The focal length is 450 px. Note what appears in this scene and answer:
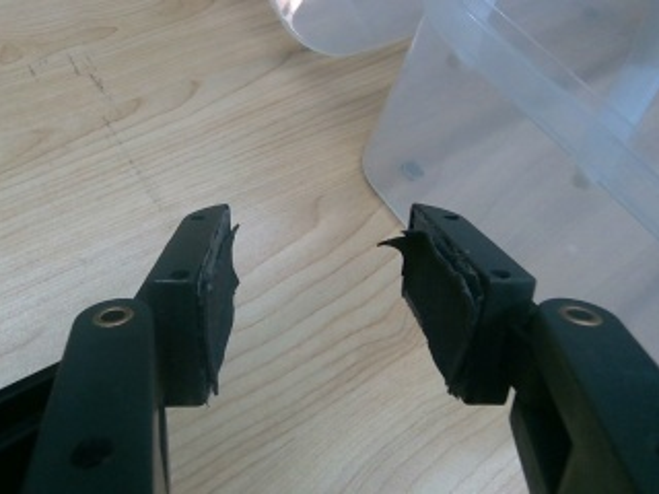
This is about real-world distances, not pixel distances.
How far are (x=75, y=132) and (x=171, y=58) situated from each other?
73 millimetres

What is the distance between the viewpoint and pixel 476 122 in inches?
6.69

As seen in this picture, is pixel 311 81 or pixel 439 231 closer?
pixel 439 231

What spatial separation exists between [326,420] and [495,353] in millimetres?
106

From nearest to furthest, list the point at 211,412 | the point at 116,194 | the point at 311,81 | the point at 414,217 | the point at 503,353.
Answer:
the point at 503,353, the point at 414,217, the point at 211,412, the point at 116,194, the point at 311,81

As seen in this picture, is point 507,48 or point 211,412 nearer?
point 507,48

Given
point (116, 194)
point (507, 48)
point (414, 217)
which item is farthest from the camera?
point (116, 194)

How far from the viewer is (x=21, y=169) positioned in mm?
190

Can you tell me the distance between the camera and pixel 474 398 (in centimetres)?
8.7

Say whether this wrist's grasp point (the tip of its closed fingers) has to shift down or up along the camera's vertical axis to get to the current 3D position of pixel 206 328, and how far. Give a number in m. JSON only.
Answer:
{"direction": "down", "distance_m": 0.019}

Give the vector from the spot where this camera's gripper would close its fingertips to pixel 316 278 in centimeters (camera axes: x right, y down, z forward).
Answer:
(-0.1, 1.9, 9.4)

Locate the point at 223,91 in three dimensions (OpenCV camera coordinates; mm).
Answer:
(-59, -86, 243)

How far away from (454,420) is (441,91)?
0.131 m

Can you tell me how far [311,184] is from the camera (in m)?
0.227

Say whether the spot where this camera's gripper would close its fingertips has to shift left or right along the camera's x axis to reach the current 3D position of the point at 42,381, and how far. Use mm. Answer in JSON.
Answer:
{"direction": "left", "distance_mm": 39}

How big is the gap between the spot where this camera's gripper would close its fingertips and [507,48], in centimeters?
9.0

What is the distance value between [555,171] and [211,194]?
14.2cm

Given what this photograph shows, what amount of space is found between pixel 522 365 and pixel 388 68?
245 millimetres

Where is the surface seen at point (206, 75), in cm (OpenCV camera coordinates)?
(-6.9, -9.7, 24.6)

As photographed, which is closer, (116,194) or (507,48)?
(507,48)

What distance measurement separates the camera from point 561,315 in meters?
0.075

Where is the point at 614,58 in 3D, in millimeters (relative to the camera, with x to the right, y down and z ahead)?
(211, -140, 351)

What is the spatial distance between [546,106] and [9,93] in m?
0.237

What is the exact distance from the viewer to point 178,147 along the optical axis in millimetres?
218

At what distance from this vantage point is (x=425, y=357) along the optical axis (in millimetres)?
197

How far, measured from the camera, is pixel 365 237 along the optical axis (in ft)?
0.718

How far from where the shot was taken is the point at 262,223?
209 millimetres
